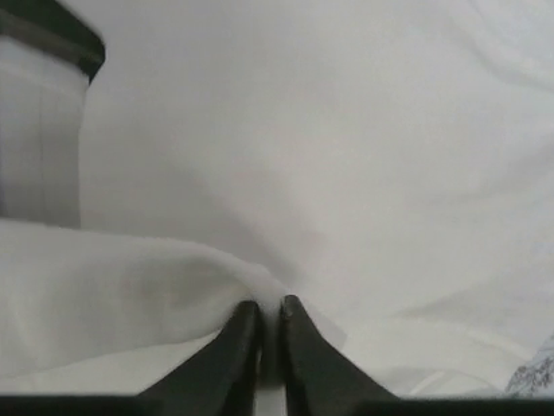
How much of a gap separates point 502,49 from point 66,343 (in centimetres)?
20.0

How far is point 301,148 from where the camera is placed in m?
0.21

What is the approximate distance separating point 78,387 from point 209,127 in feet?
0.37

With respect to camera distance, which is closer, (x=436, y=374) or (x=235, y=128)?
(x=235, y=128)

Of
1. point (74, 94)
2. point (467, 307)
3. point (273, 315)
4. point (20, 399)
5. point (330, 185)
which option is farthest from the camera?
point (467, 307)

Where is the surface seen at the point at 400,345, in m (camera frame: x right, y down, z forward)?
(0.062, 0.069, 0.261)

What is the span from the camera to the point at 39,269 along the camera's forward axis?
0.598 feet

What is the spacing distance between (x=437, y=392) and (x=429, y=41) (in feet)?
0.60

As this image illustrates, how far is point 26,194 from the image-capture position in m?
0.19

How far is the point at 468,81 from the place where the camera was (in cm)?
21.1

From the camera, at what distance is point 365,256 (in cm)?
23.5

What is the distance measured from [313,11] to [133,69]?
2.58 inches

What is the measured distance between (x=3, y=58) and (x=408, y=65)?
0.14m

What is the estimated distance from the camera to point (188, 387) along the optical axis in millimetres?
81

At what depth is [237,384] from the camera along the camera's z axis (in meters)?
0.09

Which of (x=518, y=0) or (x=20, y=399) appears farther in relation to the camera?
(x=518, y=0)

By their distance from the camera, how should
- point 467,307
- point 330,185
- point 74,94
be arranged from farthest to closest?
point 467,307 → point 330,185 → point 74,94

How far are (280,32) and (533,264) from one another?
16.8 centimetres

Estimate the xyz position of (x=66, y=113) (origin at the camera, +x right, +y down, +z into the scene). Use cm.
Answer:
(-7.3, -3.2, 18.4)

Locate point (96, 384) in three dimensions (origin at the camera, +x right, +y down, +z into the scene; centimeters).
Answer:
(-7.1, 6.9, 20.3)

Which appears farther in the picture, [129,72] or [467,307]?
[467,307]

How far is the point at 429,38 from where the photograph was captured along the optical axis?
0.20 metres

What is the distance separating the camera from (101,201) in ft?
0.65
